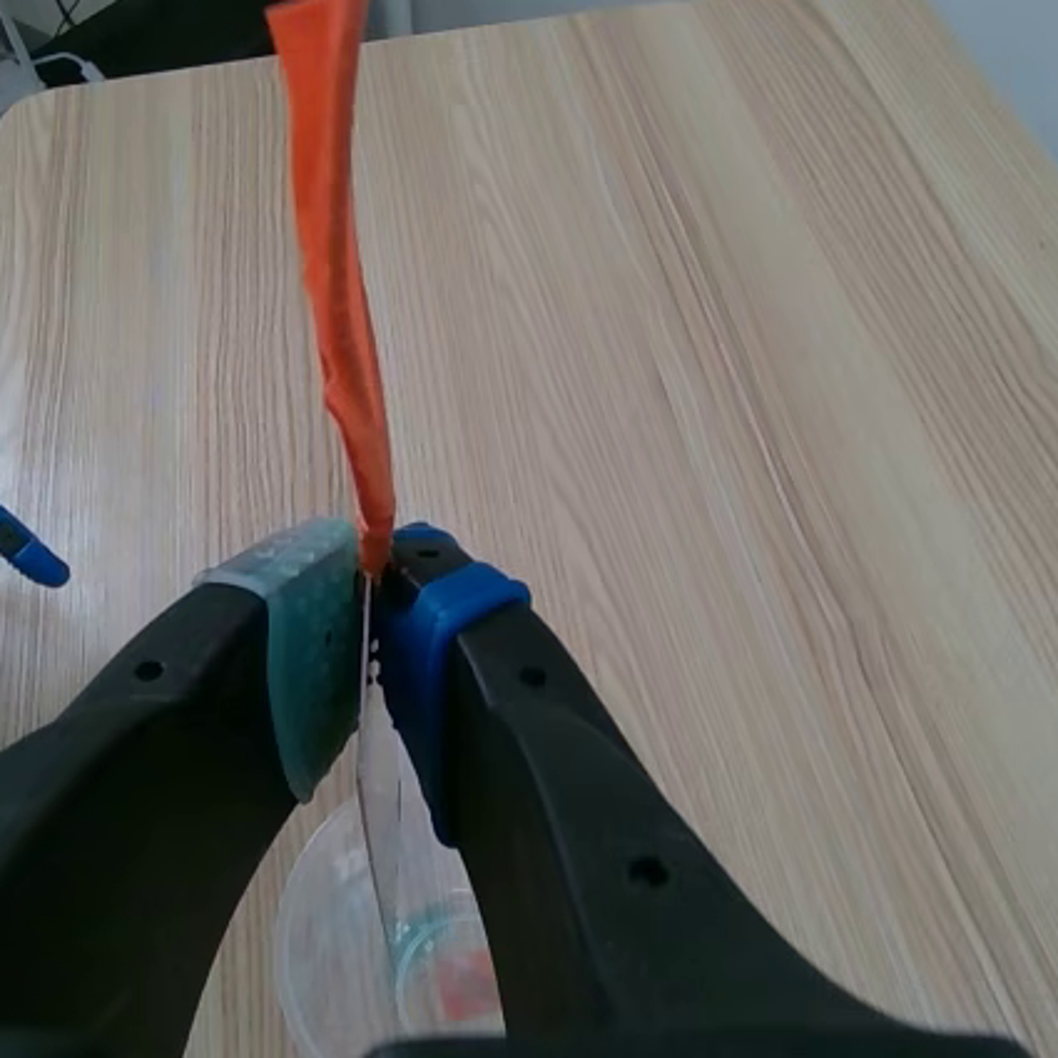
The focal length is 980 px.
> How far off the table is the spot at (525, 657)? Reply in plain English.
It's 27.9 centimetres up.
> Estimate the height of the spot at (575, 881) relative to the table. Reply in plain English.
Its height is 29.7 centimetres.
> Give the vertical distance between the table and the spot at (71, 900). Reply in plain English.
It's 29.4 centimetres up.
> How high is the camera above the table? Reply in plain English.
It's 36.5 centimetres up.
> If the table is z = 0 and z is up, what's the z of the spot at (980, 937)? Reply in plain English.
Its height is 0.0 centimetres.
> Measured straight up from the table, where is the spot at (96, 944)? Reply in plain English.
Its height is 28.8 centimetres.
